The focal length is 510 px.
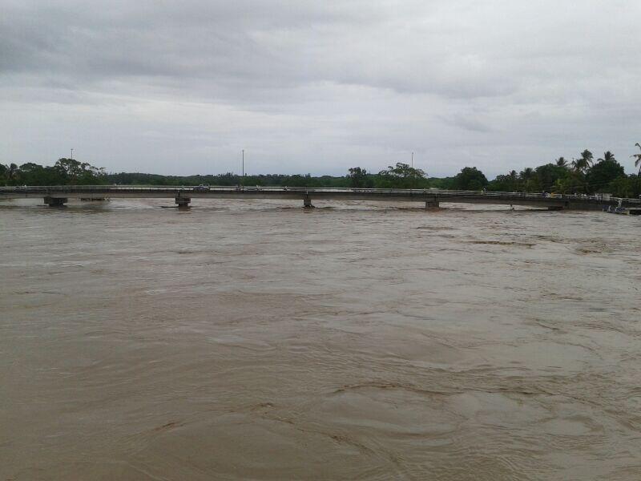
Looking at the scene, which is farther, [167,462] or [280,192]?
[280,192]

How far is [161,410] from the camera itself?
638 cm

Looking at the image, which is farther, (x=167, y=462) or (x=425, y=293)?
(x=425, y=293)

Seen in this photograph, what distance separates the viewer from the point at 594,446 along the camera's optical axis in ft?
18.5

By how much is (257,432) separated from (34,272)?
48.3 ft

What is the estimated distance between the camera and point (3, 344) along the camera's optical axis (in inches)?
361

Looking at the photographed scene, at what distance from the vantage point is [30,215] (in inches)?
2237

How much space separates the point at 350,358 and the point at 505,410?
2.70 metres

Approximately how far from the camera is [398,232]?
38.5 meters

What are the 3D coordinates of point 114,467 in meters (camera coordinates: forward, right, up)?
(5.12, -2.05, -2.27)

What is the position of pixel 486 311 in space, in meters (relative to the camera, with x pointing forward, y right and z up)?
(12.11, 3.92, -1.67)

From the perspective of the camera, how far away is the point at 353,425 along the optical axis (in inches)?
240

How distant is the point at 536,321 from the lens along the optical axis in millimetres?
11188

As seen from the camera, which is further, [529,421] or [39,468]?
[529,421]

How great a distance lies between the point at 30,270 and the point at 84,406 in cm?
1365

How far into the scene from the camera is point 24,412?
250 inches

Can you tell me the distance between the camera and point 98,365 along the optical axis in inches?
316

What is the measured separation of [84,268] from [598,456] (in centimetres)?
1737

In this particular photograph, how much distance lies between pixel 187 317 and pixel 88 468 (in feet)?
20.0

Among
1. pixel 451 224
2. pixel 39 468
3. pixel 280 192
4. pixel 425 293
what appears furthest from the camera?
pixel 280 192

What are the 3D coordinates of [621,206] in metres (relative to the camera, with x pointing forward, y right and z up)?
(65.44, 38.38, 4.34)

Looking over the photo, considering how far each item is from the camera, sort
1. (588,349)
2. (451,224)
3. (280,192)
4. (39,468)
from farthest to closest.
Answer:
1. (280,192)
2. (451,224)
3. (588,349)
4. (39,468)

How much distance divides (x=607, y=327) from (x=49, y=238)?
29964 mm
